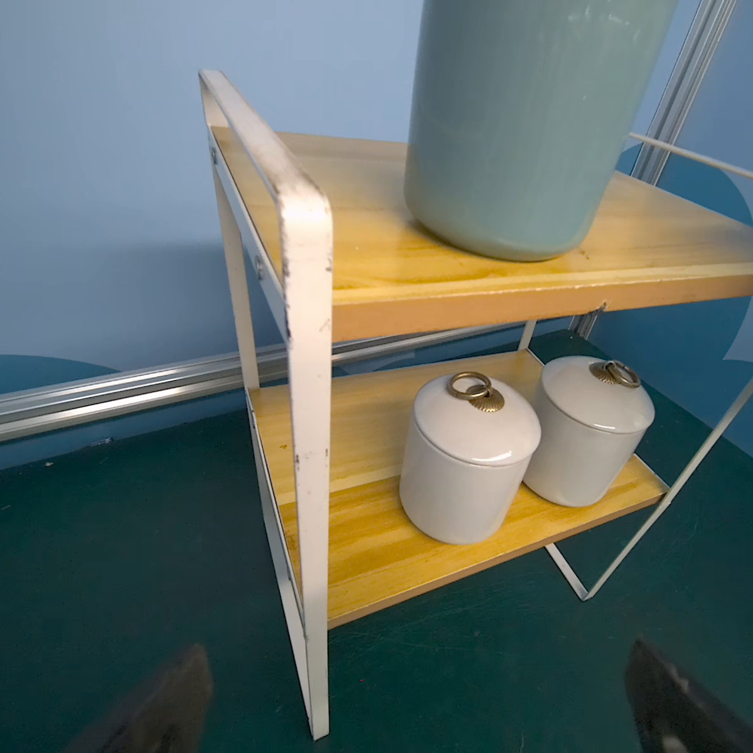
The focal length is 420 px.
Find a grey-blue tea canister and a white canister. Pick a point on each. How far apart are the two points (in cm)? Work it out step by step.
Grey-blue tea canister: at (530, 71), depth ≈ 11.2 cm
White canister: at (475, 427), depth ≈ 22.1 cm
Difference across the image ≈ 9.6 cm
Depth difference = 22.1 - 11.2 = 10.9 cm
Total distance = sqrt(difference across the image^2 + depth difference^2) = sqrt(9.6^2 + 10.9^2) = 14.5 cm
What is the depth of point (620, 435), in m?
0.252
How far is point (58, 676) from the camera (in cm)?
30.8
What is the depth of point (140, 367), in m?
0.470
